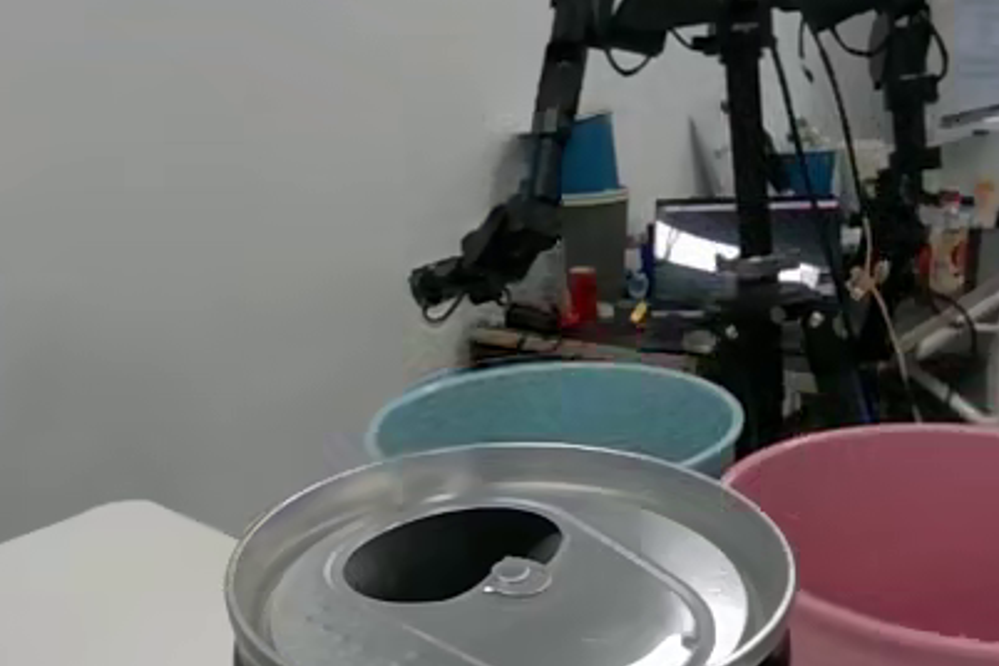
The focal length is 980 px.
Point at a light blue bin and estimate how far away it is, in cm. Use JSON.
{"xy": [659, 413], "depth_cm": 48.2}
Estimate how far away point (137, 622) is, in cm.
72.7
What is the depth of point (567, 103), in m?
0.874
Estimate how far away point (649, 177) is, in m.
2.445
